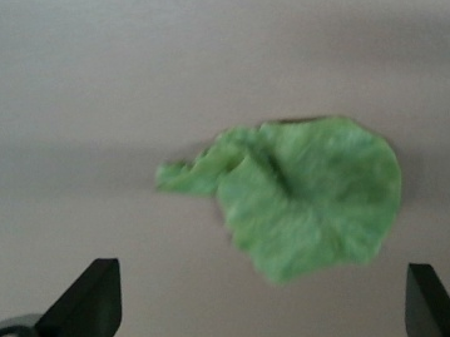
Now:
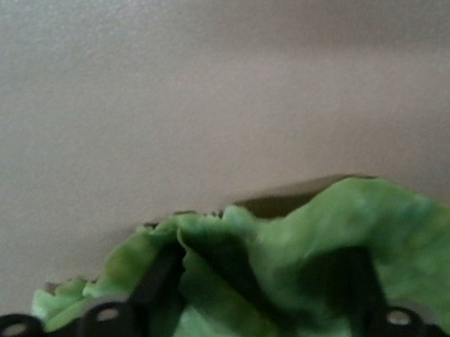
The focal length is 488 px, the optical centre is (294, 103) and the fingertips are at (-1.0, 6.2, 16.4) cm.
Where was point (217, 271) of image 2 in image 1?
[258, 163]
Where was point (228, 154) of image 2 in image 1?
[266, 100]
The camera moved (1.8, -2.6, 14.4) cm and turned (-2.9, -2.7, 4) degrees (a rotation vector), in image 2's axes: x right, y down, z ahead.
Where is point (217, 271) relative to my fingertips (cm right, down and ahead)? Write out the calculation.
Same point in image 1: (258, 163)
Lens distortion: small
Without the rotation = (258, 163) rotated by (2.9, 2.7, -4) degrees = (285, 140)
Shift in y = 140 − 271 = -131 px
Pixels from centre = 140 − 103 = 37 px
Depth = (focal length × move down − pixels from centre × move ahead) ÷ shift = (488 × (-2.6) − 37 × 14.4) ÷ (-131) = (-1268.8 − 532.8) ÷ (-131) = -1801.6 ÷ (-131) = 13.8 cm
Right of the camera = (x − centre x) × depth ÷ focal length = (217 − 294) × 13.8 ÷ 488 = -2.2 cm
Down from the camera = (y − centre y) × depth ÷ focal length = (271 − 103) × 13.8 ÷ 488 = 4.8 cm
From the fingertips = (right, down, depth) − fingertips = (-2.2, 4.8, 13.8) − (-1.0, 6.2, 16.4) = (-1.2, -1.4, -2.6) cm
Between the fingers? maybe
